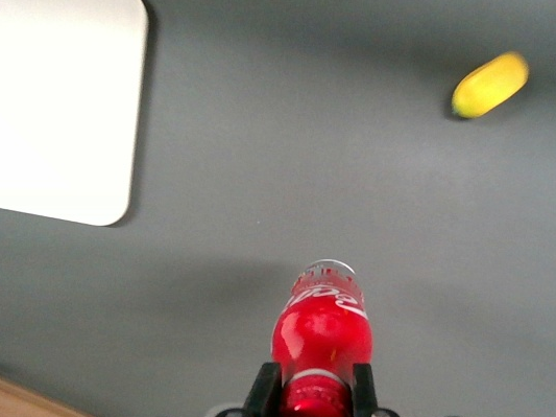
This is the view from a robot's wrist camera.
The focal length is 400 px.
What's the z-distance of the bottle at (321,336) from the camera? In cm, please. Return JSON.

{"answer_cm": 17.4}

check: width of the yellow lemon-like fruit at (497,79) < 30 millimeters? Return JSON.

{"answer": false}

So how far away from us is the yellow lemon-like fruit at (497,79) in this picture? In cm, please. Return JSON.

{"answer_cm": 42.3}

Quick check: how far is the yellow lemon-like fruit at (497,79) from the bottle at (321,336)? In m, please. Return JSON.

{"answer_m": 0.373}

